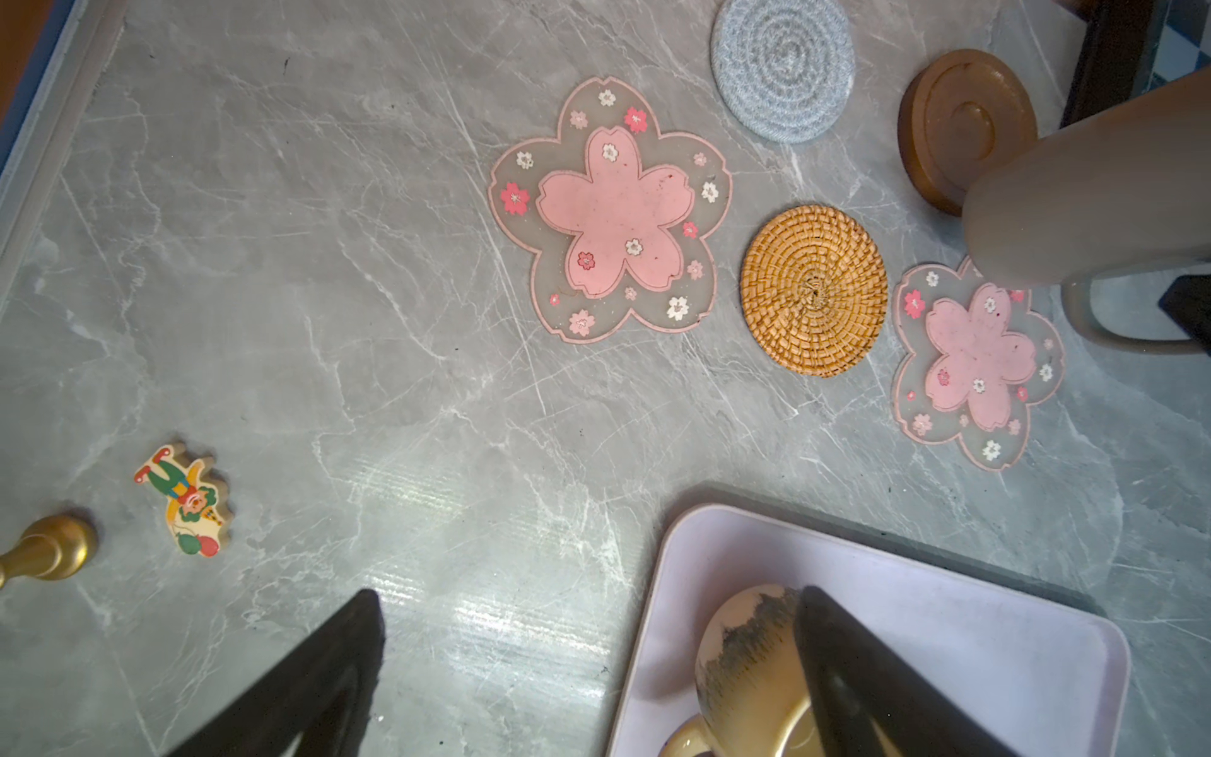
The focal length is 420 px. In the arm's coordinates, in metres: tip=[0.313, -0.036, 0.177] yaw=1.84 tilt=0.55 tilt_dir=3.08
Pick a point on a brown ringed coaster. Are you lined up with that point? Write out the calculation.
Brown ringed coaster: pixel (962, 123)
Going straight down, the gripper lands at: (539, 474)
Error right in the image: about 0.301 m
Error up in the image: about 0.226 m
Image right, in the arm's axes = (cos(yaw), sin(yaw)) = (cos(1.84), sin(1.84)) = (-0.266, 0.964)
Image up, in the arm's axes = (-sin(yaw), cos(yaw)) = (-0.964, -0.266)
Move = error right * image right + error up * image up = 0.301 * (-0.266, 0.964) + 0.226 * (-0.964, -0.266) = (-0.298, 0.230) m
Goal = tip + move = (0.313, -0.036) + (-0.298, 0.230) = (0.015, 0.194) m
Length of the move = sqrt((-0.298)^2 + 0.230^2) = 0.376 m
Lined up (within 0.02 m)? 0.376 >= 0.02, so no
